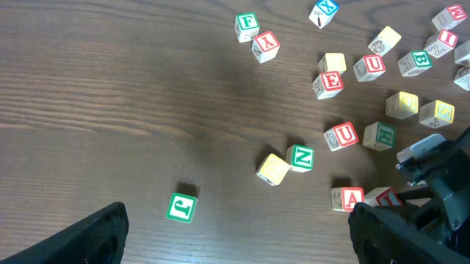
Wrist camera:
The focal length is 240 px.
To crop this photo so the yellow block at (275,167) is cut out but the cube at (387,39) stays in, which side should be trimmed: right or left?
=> left
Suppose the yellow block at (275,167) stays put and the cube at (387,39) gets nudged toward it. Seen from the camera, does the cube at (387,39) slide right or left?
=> left
